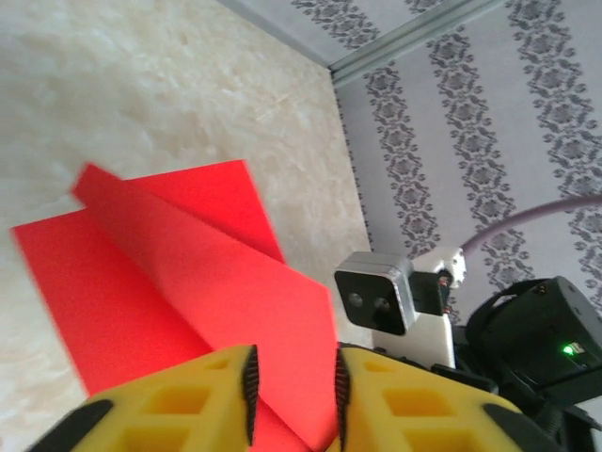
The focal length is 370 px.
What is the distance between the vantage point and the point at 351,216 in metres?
0.652

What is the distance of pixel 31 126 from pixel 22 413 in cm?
19.0

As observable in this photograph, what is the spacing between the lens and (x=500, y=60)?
2.082 feet

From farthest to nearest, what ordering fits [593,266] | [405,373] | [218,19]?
[593,266] > [218,19] > [405,373]

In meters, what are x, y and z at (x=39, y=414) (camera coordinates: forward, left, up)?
(0.227, 0.159, -0.115)

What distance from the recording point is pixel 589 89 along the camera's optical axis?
1.865 feet

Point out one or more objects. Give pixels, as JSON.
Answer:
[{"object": "paper", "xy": [188, 273]}]

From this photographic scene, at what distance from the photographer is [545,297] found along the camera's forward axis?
0.750 feet

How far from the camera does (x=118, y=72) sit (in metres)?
0.331

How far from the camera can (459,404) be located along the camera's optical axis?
0.064 meters

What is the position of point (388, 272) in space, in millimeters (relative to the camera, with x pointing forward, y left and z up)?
(194, -49, -23)

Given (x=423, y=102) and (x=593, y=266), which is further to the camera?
(x=423, y=102)

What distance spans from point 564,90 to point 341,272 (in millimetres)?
604

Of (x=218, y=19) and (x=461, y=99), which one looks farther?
(x=461, y=99)

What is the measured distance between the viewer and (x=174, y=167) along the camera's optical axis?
35.9 cm

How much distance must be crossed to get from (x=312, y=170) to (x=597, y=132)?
1.452ft

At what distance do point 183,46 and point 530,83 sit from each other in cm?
55.8

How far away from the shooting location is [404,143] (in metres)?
0.731
